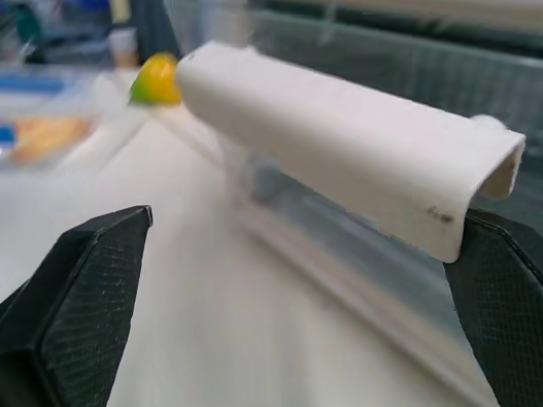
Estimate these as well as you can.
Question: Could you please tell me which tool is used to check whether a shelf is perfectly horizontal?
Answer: A spirit level

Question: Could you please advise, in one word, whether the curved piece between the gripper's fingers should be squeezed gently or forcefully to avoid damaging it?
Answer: Gently

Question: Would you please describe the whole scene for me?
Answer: Two gripper fingers are on either side of a curved, pale piece that sits in front of a clear, see-through panel. Below is a light, flat surface, and several blurry items, including a yellow and green one, can be seen in the background.

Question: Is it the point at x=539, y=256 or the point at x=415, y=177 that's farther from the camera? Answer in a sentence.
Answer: Out of the point at x=539, y=256 and the point at x=415, y=177, the one further from the camera is the point at x=415, y=177.

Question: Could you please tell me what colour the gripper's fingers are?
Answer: The gripper's fingers are black.

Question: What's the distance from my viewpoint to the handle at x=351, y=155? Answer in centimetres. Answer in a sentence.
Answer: Seen from the camera, the handle at x=351, y=155 lies at a depth of 10.5 cm.

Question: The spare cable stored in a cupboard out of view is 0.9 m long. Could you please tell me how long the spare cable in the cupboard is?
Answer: The spare cable is 0.9 m long.

